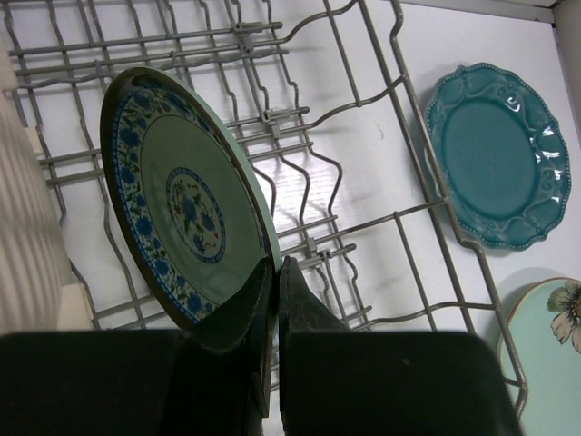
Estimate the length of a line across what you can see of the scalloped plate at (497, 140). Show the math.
Physical size ≈ 19.8 cm
Edge pixels: (472, 66), (531, 244)
Size in pixels = √((531 - 472)² + (244 - 66)²) = 188 px
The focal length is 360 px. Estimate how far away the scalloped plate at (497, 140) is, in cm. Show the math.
Distance = focal length × physical size / size in pixels = 360 × 19.8 / 188 = 37.9 cm
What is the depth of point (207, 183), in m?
0.171
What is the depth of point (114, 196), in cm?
21.5
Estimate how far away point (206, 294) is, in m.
0.200
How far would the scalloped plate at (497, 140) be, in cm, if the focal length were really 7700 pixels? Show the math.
Distance = focal length × physical size / size in pixels = 7700 × 19.8 / 188 = 811.0 cm
